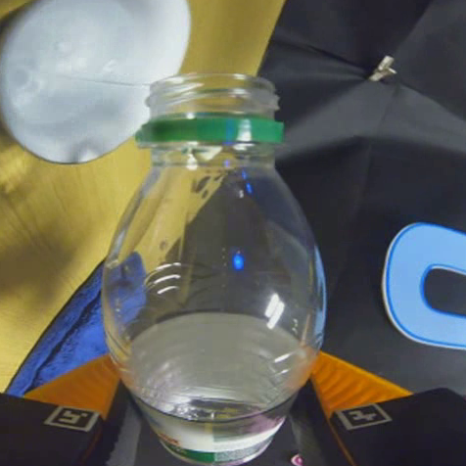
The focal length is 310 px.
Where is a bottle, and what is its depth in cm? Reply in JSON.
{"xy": [214, 279], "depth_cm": 7.4}
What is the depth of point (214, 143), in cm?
7.0
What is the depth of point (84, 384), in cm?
9.1
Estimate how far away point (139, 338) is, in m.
0.080
